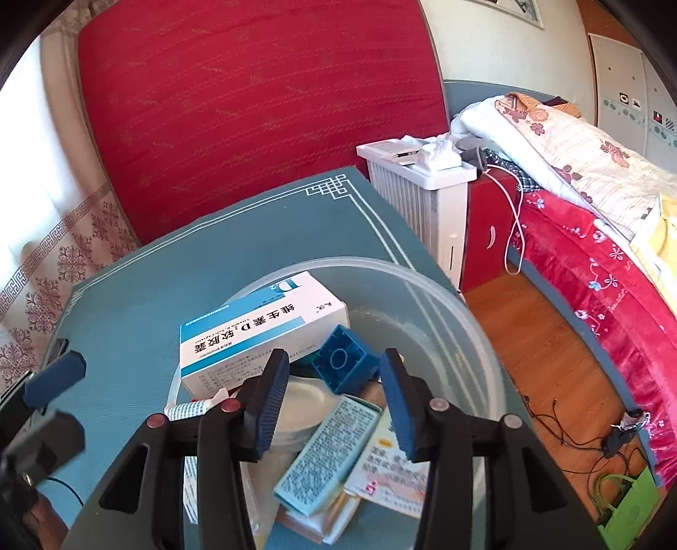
camera depth of the spot at pixel (148, 361)	0.23 metres.
3D distance between the round translucent plastic tub at (474, 322) and the white dish at (303, 406)	0.12 metres.
depth at the printed leaflet at (394, 470)	0.09 metres.
camera range to the spot at pixel (531, 234)	0.89 metres.
the blue hollow plastic building block at (345, 364) depth value	0.15 metres.
more distant: the white dish at (303, 406) or the spot at pixel (356, 236)	The spot at pixel (356, 236).
straight-line distance the spot at pixel (531, 234) to the blue hollow plastic building block at (345, 364)	1.18 metres.
